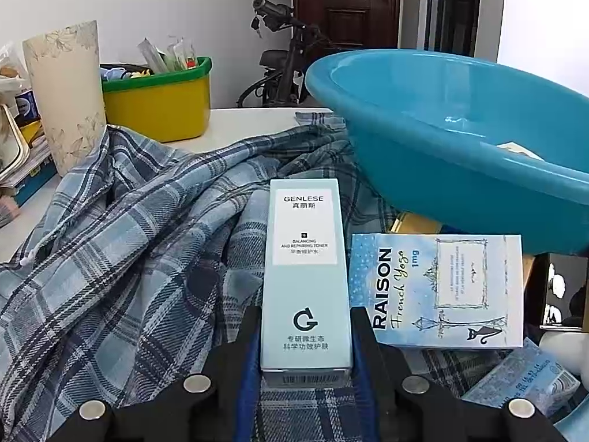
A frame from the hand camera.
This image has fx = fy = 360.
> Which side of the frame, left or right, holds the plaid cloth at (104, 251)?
Left
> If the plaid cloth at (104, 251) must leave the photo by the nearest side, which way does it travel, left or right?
Left
